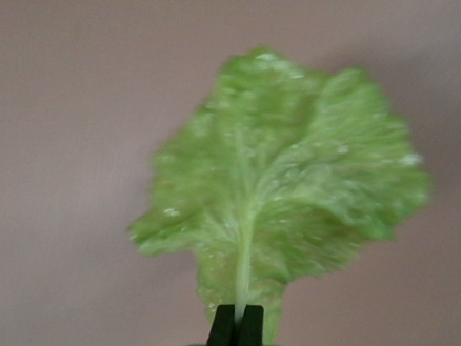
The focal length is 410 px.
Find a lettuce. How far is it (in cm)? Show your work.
Position in the image: (293, 169)
Opposite edges: (199, 263), (372, 84)
Apparent span = √((372 − 199)² + (263 − 84)²) = 249 px
Actual span ≈ 11.0 cm
Depth = focal length × actual span / apparent span = 410 × 11.0 / 249 = 18.1 cm
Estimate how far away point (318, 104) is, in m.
0.181
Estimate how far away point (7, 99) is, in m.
0.334
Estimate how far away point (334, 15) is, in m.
0.308
